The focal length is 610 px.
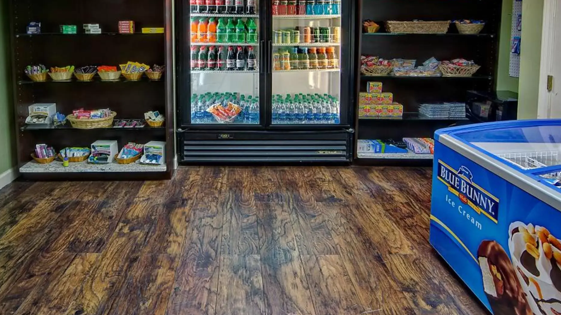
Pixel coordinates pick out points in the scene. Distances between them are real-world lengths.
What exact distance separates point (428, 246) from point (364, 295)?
91 centimetres

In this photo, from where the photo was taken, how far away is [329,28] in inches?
245

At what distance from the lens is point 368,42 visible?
21.3 feet

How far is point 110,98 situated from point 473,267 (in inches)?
158

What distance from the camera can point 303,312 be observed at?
9.91 ft

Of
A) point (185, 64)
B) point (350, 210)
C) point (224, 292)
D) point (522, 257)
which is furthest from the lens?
point (185, 64)

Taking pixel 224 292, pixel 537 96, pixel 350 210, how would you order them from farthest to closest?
1. pixel 350 210
2. pixel 537 96
3. pixel 224 292

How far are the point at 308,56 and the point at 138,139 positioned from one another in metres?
1.90

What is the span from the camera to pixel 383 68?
620cm

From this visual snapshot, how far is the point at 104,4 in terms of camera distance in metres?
5.69

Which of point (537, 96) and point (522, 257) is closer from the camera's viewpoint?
point (522, 257)

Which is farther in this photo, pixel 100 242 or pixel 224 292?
pixel 100 242

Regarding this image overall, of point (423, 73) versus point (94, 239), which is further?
point (423, 73)

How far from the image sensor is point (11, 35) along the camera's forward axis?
17.4 feet

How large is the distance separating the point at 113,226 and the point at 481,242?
248cm

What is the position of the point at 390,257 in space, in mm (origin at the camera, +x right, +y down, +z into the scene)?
(664, 607, 3780)

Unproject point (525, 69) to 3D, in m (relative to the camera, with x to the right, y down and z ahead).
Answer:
(1.53, -0.55, 3.97)

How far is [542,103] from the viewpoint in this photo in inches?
147

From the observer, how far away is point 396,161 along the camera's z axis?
6294 mm

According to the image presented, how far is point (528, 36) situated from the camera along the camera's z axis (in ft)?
13.0

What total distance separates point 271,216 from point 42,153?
2.47 m

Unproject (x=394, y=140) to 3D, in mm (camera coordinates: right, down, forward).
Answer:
(1204, -180, 6647)

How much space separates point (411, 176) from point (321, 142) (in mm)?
929
